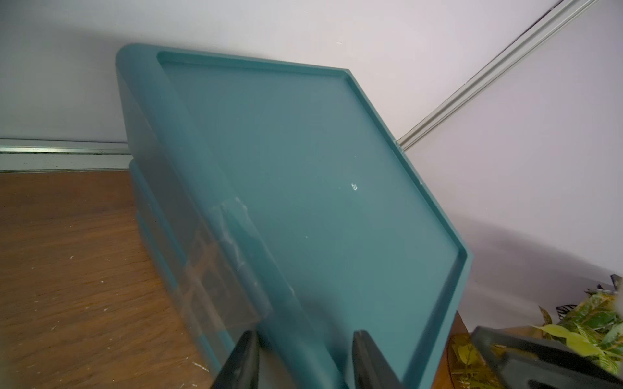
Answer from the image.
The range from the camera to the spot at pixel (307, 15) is 9.9 inches.
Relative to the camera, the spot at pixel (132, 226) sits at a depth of 10.5 inches.
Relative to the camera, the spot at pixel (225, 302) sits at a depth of 3.8 inches.
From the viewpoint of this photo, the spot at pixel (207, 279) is 4.0 inches away.
